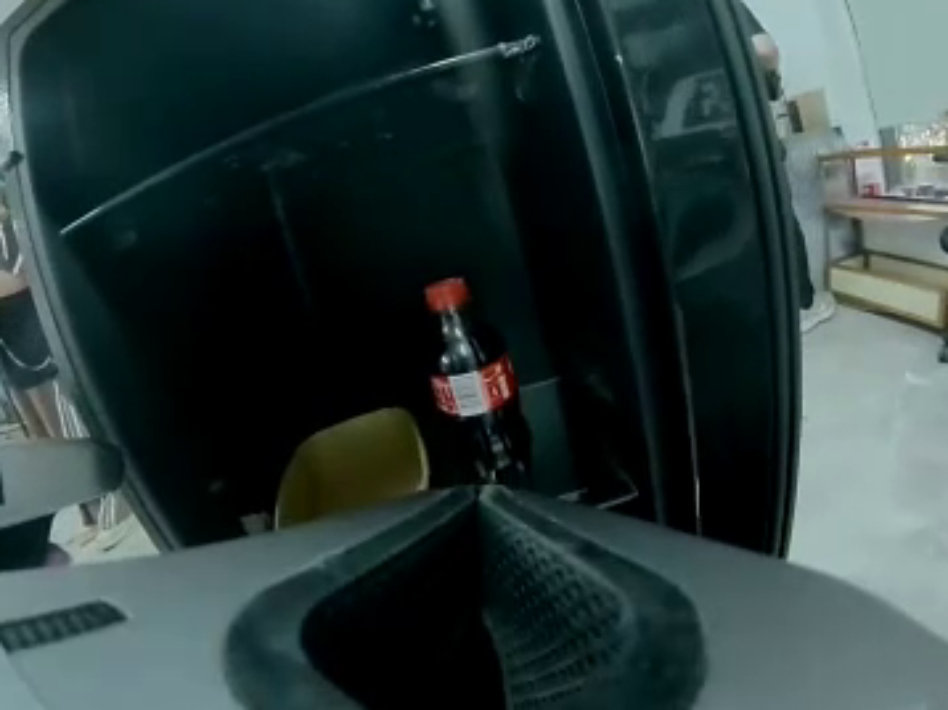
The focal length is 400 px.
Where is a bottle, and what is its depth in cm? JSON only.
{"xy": [472, 377], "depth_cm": 27.3}
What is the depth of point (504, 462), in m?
0.290
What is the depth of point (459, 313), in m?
0.277
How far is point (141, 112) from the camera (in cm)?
19.2
